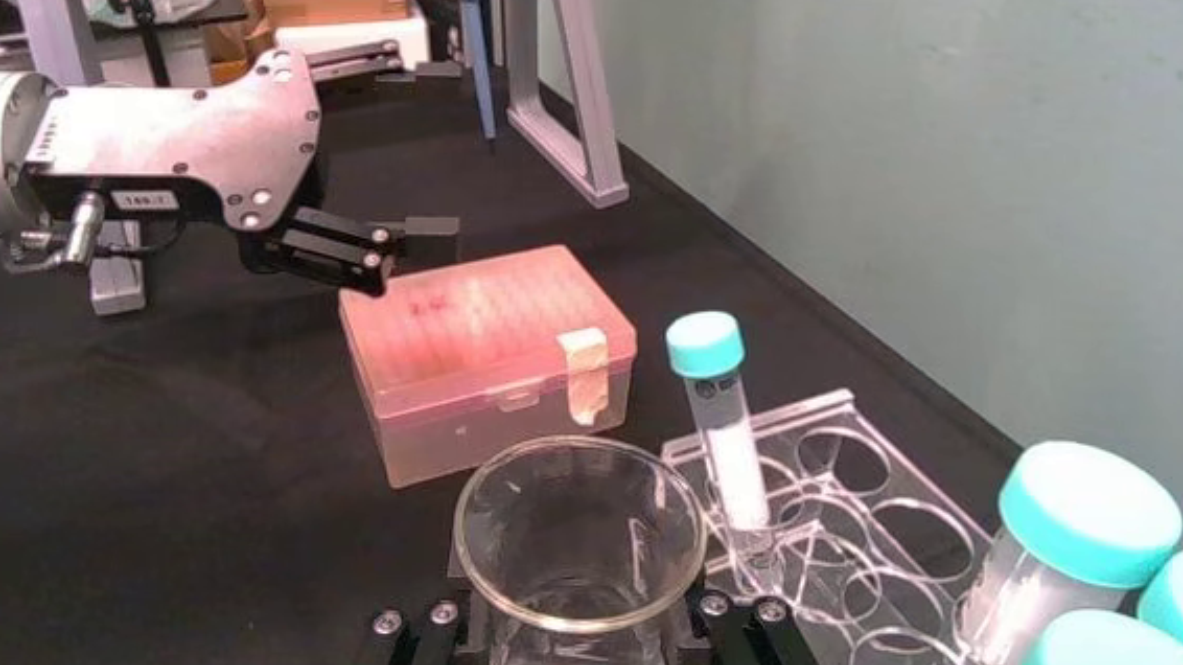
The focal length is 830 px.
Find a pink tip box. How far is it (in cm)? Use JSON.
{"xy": [483, 356], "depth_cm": 34.4}
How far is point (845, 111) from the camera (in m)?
0.913
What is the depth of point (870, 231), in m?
0.927
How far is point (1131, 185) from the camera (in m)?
0.648
